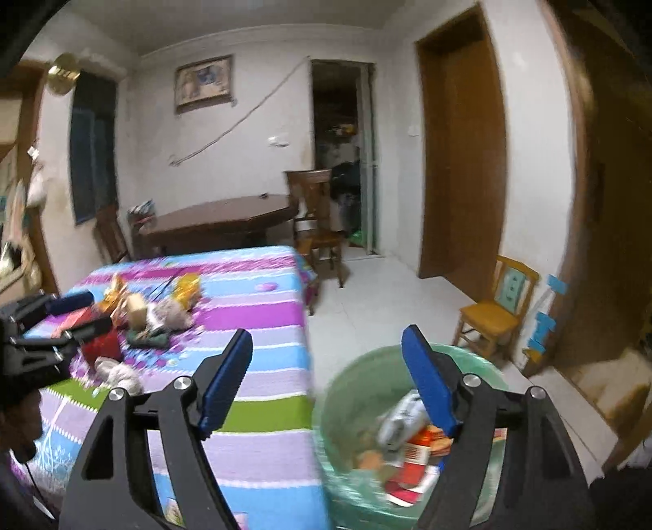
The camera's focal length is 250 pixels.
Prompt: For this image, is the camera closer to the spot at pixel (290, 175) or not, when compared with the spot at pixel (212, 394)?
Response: no

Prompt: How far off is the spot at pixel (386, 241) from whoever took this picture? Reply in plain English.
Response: Around 2.52 metres.

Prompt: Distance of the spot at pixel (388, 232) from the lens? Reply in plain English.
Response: 2.48 metres.

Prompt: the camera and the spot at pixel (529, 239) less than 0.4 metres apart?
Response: no

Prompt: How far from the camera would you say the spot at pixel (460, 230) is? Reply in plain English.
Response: The camera is 1.71 metres from the spot at pixel (460, 230).

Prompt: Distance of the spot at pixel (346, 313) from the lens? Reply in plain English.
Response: The camera is 1.62 metres from the spot at pixel (346, 313).

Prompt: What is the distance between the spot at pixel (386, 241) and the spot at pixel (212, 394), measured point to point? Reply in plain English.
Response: Roughly 2.55 metres.

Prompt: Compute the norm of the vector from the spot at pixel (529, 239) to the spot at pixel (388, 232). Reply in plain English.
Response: Around 1.64 metres, point to point.

